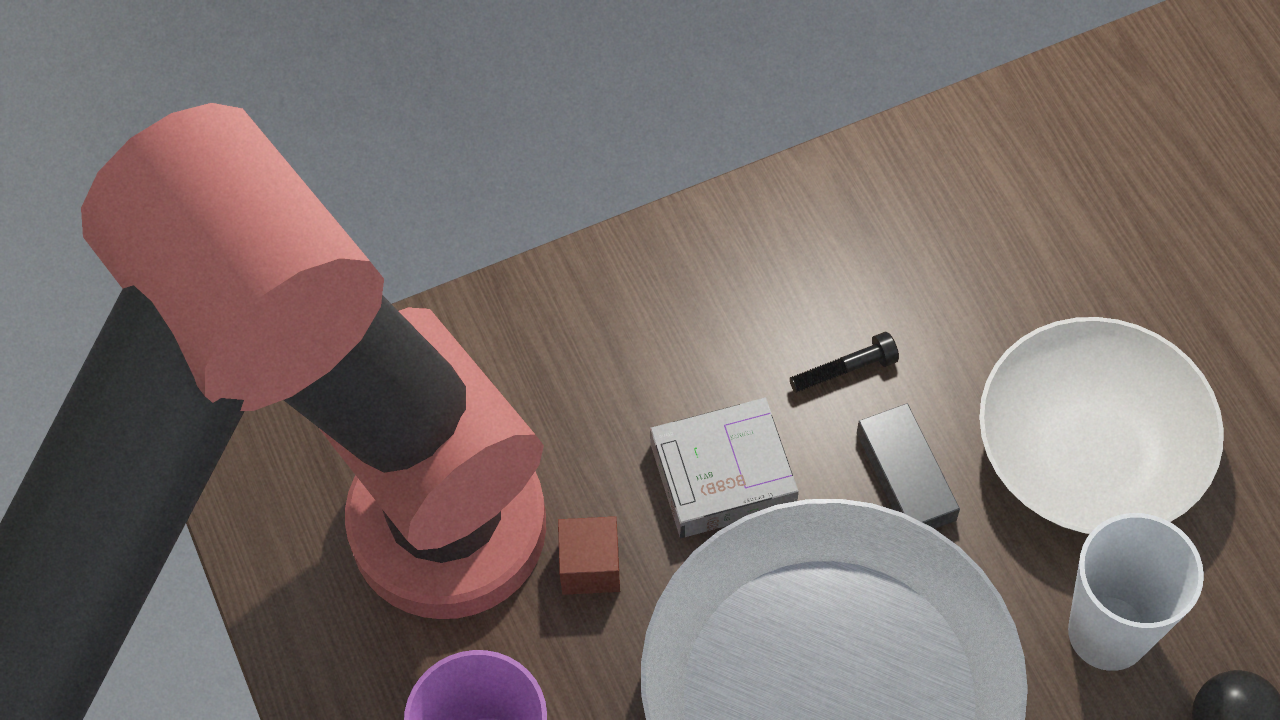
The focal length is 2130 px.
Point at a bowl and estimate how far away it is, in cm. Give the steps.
Position in the image: (1100, 423)
Endpoints: (983, 440), (1218, 405)
Span in the image = sqrt((1218 - 983)^2 + (440 - 405)^2) = 238 px
Physical span: about 15.8 cm
Depth = focal length * physical span / span in the image = 2130 * 15.8 / 238 = 141.4 cm
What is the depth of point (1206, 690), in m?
1.320
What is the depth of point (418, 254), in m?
2.584
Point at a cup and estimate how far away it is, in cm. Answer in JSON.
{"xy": [1132, 587], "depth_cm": 137.0}
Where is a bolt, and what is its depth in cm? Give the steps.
Position in the image: (849, 362)
Endpoints: (790, 384), (896, 345)
Span in the image = sqrt((896 - 790)^2 + (384 - 345)^2) = 113 px
Physical span: about 7.7 cm
Depth = focal length * physical span / span in the image = 2130 * 7.7 / 113 = 145.1 cm
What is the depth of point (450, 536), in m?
1.287
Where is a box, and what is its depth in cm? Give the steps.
Position in the image: (722, 466)
Endpoints: (663, 484), (782, 447)
Span in the image = sqrt((782 - 663)^2 + (484 - 447)^2) = 125 px
Physical span: about 8.3 cm
Depth = focal length * physical span / span in the image = 2130 * 8.3 / 125 = 141.4 cm
